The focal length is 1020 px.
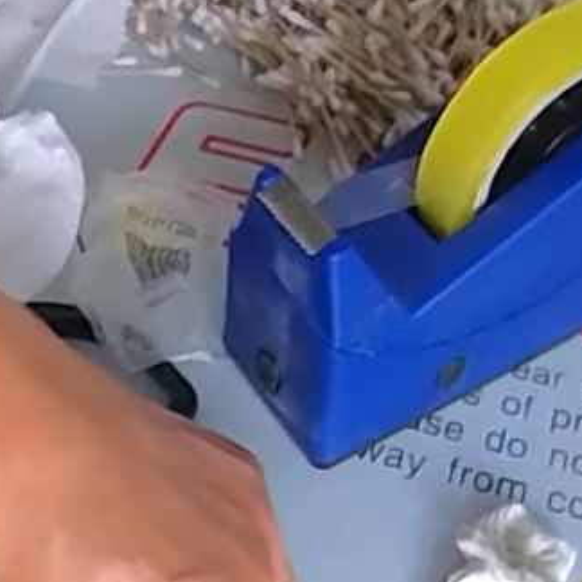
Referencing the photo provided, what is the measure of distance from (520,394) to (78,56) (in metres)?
0.276

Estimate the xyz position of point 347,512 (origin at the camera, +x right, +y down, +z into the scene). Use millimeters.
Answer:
(20, 79, 362)

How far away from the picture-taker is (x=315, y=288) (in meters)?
0.317

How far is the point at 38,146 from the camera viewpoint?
403 mm

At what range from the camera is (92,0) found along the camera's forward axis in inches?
20.16

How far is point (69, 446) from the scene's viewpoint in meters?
0.244

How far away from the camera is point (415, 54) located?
0.475 m

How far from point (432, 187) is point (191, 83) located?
0.219 m

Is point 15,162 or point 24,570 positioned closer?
point 24,570

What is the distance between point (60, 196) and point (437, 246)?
153 mm

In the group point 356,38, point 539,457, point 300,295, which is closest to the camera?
point 300,295

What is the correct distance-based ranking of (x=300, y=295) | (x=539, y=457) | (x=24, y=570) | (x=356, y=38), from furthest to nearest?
(x=356, y=38) → (x=539, y=457) → (x=300, y=295) → (x=24, y=570)

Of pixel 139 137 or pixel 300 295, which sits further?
pixel 139 137

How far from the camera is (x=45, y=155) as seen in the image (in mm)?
404

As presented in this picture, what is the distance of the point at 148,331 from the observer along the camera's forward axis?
387mm

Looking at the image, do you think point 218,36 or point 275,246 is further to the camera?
point 218,36

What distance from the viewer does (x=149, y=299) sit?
388 millimetres

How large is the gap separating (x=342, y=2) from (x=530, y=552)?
0.283m

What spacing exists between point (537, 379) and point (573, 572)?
0.082m

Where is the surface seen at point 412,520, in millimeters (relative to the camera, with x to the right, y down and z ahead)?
(43, 80, 355)

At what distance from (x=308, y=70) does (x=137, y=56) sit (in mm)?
97

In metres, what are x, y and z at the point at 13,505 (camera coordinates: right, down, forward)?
(-0.063, 0.049, 0.237)

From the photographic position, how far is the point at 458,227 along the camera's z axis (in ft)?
1.137
